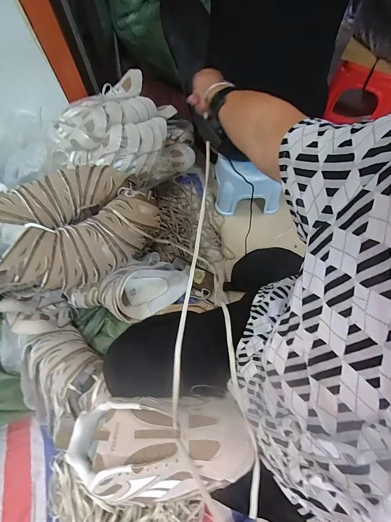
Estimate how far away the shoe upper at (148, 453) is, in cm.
36.6
